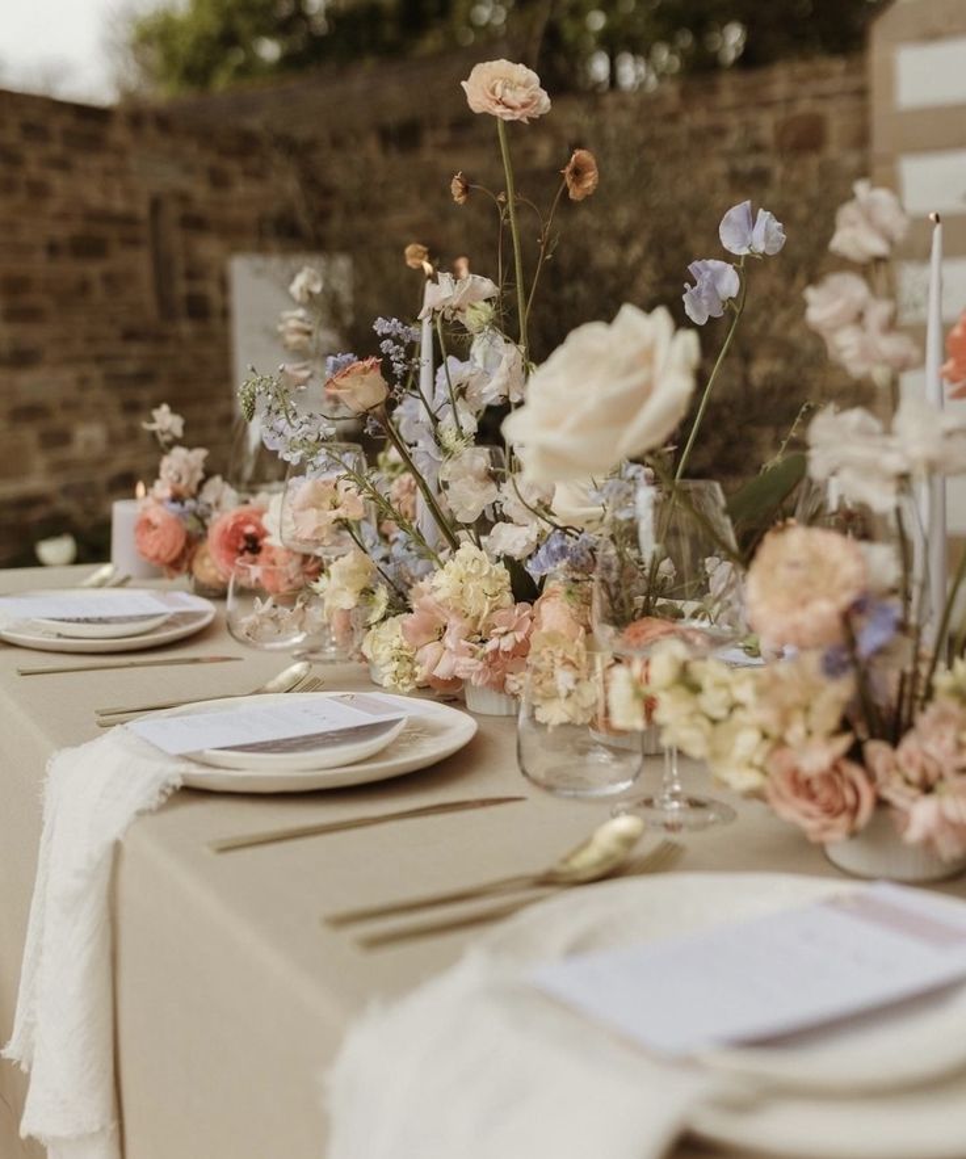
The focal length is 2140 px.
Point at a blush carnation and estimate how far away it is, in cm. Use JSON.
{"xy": [805, 586], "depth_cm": 114.2}
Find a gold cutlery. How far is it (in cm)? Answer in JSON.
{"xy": [511, 907], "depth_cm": 116.7}
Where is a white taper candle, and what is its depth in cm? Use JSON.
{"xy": [937, 402], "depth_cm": 148.4}
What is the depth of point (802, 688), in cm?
117.5
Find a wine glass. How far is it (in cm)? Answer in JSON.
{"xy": [666, 604], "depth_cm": 135.7}
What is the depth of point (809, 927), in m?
1.083
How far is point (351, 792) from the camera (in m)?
1.390
